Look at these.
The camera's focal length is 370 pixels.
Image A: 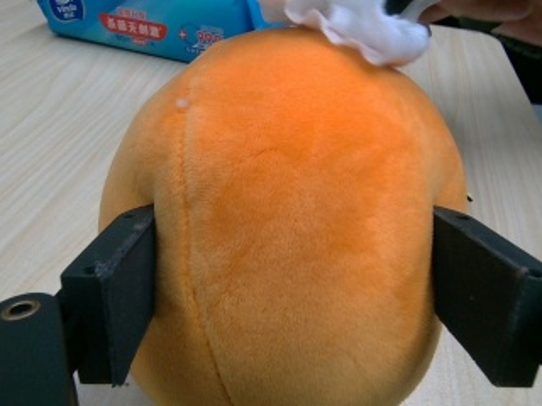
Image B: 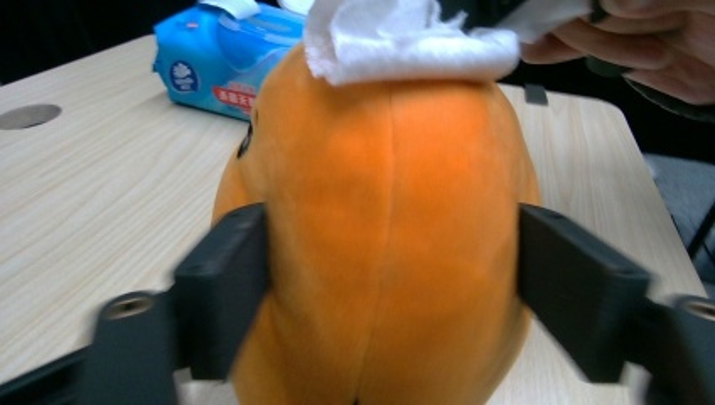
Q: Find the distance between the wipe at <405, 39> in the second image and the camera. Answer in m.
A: 0.076 metres
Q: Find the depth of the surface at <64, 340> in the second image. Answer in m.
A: 0.167 metres
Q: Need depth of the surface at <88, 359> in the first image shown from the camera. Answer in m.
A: 0.063 metres
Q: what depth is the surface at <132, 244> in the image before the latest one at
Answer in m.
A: 0.071 metres
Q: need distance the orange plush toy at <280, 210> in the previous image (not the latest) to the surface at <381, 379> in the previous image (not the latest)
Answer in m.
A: 0.040 metres
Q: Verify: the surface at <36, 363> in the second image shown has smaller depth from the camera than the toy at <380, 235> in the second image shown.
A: No
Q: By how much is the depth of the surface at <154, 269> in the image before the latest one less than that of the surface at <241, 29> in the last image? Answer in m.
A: 0.214 metres
